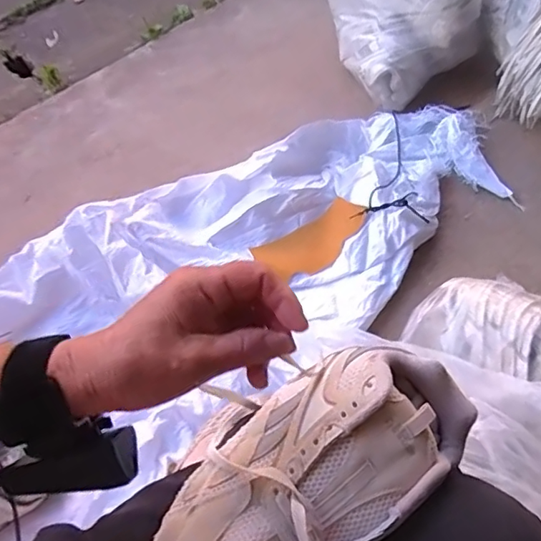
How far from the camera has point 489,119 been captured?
109.8 cm

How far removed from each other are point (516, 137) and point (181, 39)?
2.988 feet

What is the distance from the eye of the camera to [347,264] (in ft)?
2.92

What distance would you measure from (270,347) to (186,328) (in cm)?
5.0

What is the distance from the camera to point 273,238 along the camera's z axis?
1.01 metres

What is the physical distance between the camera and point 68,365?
29.5 centimetres

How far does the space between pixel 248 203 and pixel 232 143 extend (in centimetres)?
20.1

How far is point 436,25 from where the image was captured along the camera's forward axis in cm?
103.3

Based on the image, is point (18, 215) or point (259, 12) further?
point (259, 12)

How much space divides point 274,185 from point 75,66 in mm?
766

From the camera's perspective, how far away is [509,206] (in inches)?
38.05

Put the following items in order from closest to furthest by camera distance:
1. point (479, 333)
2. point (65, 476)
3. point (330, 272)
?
point (65, 476) → point (479, 333) → point (330, 272)

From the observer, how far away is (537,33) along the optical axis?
967mm

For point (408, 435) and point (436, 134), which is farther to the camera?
point (436, 134)

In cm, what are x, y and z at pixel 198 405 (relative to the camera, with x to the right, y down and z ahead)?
(-10.2, 20.1, 80.1)

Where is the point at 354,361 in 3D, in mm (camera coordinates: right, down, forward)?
(62, 65, 372)

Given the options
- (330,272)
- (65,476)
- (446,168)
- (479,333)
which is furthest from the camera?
(446,168)

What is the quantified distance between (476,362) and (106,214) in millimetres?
666

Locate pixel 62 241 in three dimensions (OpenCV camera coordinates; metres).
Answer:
(-0.348, -0.050, 0.944)

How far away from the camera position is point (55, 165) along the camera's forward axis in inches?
46.88

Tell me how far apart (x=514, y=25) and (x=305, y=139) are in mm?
492

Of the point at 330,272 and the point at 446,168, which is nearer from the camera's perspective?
the point at 330,272

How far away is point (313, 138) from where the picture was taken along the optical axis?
1063mm
